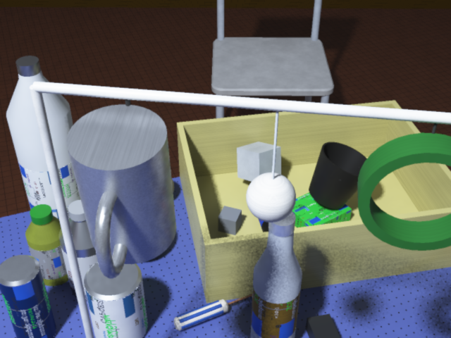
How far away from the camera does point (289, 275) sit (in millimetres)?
718

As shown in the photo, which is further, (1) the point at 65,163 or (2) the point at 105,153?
(1) the point at 65,163

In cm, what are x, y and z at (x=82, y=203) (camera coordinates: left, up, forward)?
(10.5, -2.5, 44.2)

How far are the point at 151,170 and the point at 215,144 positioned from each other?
26.10 inches

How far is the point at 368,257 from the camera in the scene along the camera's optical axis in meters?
0.887

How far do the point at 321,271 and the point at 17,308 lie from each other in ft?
1.389

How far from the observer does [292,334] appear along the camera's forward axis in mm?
793

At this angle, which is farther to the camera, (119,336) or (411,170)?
(411,170)

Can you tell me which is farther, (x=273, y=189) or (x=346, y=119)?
(x=346, y=119)

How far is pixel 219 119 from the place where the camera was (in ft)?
3.437

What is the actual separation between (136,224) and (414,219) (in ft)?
1.755

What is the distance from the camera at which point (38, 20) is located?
144.10 inches

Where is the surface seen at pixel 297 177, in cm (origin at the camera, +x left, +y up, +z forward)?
(-13.1, -1.6, 110.7)

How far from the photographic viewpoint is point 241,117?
1.051 metres

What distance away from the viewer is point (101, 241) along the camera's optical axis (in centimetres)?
39.7

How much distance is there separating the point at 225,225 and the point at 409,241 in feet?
1.788

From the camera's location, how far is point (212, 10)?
12.441 ft
